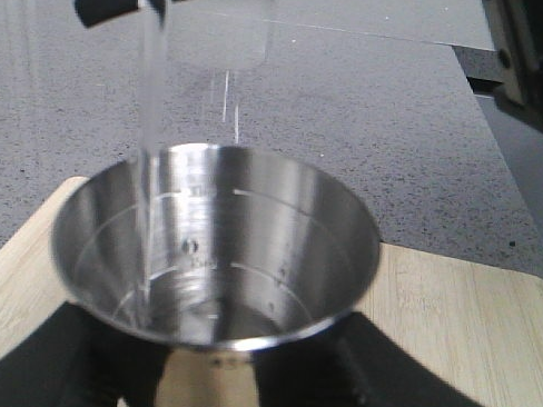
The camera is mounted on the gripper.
Is the wooden board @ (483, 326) right of the gripper or left of it? Answer in a sentence.
Relative to the gripper, the wooden board is on the right.
Distance from the jaw tips to the wooden board along the approach axis? Answer in a sentence.
The along-axis distance from the fingertips to the wooden board works out to 11.4 centimeters.
Which direction along the image's vertical axis must the gripper shift to point at the wooden board? Answer in a sentence.
In the camera picture, the vertical way to aim at the wooden board is down.
